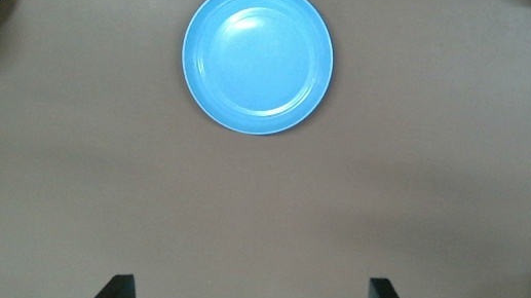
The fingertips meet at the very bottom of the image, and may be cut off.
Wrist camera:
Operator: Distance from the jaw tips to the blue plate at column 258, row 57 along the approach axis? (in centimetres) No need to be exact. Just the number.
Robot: 39
